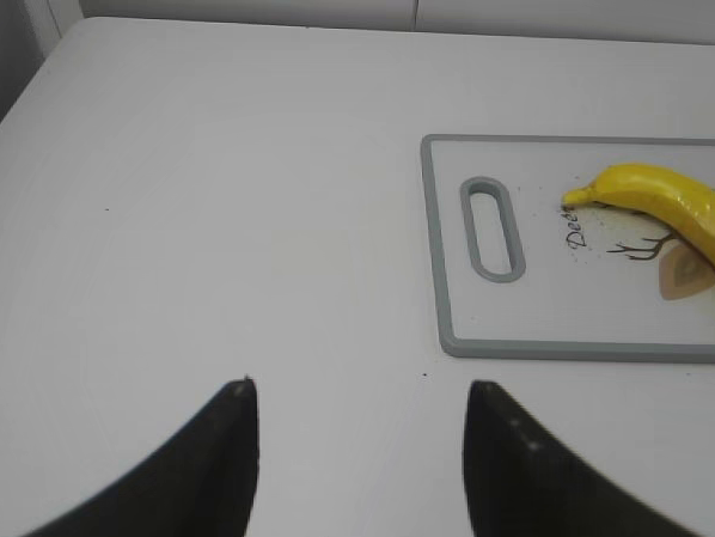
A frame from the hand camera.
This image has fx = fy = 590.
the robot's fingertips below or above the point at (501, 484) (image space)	Above.
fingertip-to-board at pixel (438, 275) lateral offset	6 centimetres to the right.
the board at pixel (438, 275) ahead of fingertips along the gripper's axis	30 centimetres.
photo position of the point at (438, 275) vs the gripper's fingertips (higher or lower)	Higher.
